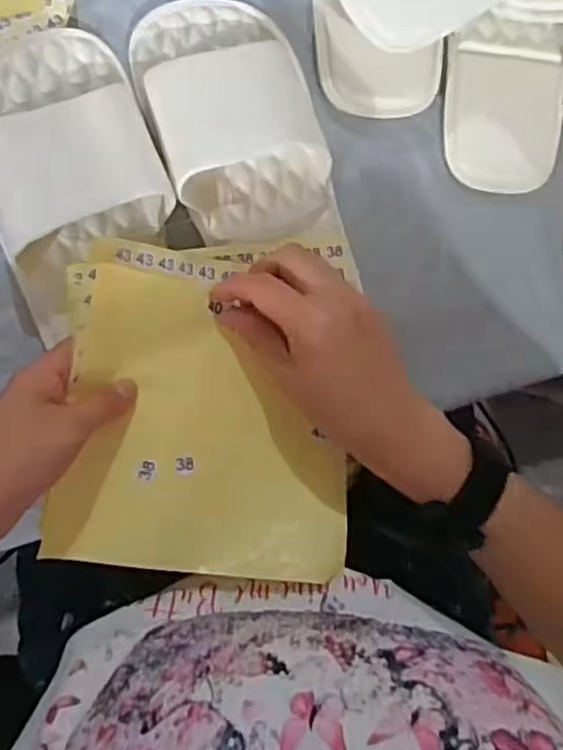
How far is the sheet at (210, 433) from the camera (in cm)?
38.6
